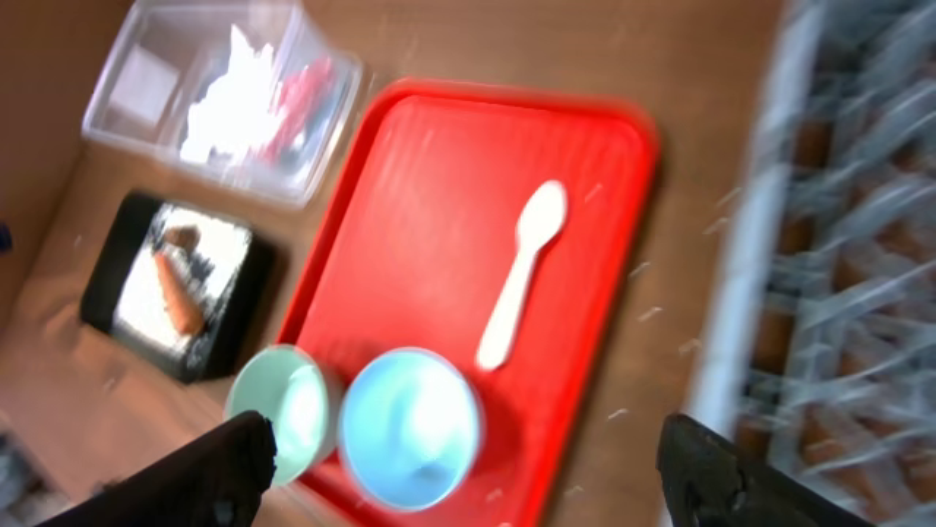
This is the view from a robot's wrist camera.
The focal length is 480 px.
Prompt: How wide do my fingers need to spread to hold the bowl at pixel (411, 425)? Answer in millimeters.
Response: 118mm

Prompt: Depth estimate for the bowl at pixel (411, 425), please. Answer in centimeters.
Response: 40.7cm

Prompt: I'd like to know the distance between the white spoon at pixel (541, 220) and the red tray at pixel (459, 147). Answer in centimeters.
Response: 12.0cm

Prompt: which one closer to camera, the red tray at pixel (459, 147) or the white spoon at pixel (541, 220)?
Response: the white spoon

